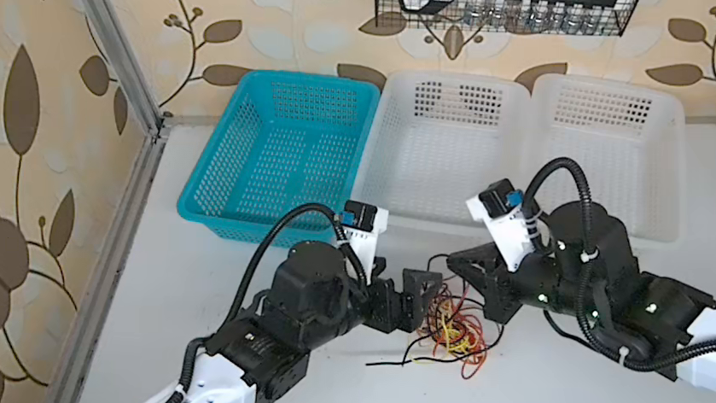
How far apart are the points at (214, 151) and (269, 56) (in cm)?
21.0
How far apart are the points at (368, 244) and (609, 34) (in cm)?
47.7
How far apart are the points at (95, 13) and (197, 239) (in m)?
0.413
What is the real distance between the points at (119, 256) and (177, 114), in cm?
33.2
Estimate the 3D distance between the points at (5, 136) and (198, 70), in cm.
39.9
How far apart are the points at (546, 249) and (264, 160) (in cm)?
71.6
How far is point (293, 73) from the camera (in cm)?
117.9
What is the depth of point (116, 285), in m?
1.017
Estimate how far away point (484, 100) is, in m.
1.170
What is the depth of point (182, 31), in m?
1.105
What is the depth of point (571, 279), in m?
0.586
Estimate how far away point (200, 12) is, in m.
1.077
